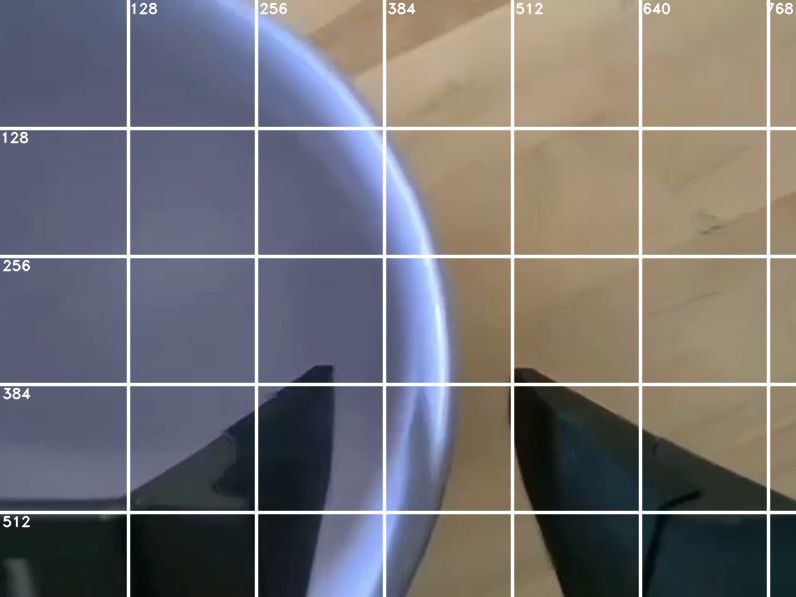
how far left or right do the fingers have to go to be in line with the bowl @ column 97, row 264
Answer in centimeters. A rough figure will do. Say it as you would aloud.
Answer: Left nine centimetres.
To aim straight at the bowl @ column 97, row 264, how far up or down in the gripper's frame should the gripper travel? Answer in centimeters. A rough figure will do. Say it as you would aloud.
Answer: Up two centimetres.
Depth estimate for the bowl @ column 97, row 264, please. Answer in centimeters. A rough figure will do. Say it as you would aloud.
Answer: Fourteen centimetres.
